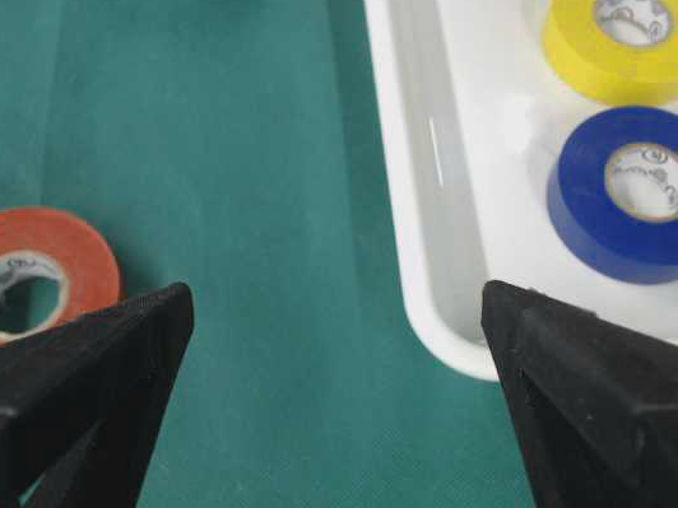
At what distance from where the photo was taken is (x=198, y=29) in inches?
15.24

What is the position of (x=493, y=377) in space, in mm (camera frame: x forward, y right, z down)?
(276, 52, 41)

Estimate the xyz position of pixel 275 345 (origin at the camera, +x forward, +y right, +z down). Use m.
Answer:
(0.317, -0.024, 0.035)

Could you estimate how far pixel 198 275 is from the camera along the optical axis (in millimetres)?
330

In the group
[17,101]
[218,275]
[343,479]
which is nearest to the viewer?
[343,479]

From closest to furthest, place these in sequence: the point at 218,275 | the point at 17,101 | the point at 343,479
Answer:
the point at 343,479 → the point at 218,275 → the point at 17,101

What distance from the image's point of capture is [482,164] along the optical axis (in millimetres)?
357

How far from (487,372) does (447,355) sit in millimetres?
14

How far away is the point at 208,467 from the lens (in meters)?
0.295

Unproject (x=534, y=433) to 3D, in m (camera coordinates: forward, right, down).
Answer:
(0.131, 0.031, 0.029)

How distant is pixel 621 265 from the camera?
32.4cm

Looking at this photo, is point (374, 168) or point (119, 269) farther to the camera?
point (374, 168)

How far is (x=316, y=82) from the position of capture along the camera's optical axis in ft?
1.232

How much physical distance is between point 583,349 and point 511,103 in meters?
0.279

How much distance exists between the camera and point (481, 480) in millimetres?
296

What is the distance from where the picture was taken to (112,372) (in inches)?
4.75

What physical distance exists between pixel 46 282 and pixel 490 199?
0.600 ft

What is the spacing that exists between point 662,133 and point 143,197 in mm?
217

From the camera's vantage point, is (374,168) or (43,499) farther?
(374,168)

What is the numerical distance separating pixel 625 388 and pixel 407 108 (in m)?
0.241

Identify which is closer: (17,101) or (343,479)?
(343,479)

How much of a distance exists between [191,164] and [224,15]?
3.29 inches

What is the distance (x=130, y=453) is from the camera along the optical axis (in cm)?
13.0
